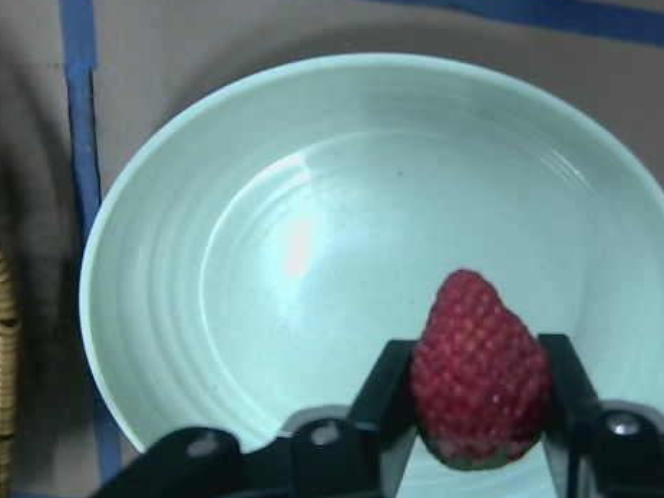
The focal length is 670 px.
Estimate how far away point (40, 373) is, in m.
0.252
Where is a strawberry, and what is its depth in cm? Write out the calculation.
Pixel: (479, 366)
Opposite edges: (481, 276), (481, 468)
Apparent size = 468 - 276 = 192 px
Actual size ≈ 4.0 cm
Distance = focal length · actual size / apparent size = 670 · 4.0 / 192 = 14.0 cm
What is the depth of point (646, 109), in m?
0.204
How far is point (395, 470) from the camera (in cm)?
12.2
